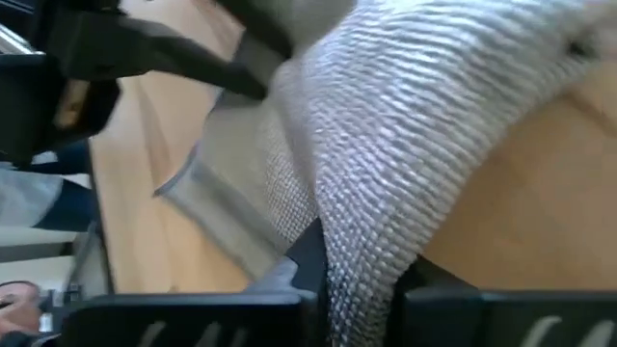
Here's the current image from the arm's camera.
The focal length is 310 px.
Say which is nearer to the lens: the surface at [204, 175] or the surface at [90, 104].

The surface at [90, 104].

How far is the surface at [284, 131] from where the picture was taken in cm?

15.0 centimeters.

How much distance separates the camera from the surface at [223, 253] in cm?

17.9 centimeters.

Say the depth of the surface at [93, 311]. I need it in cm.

3.5 centimeters.

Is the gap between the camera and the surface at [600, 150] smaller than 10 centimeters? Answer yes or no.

Yes.

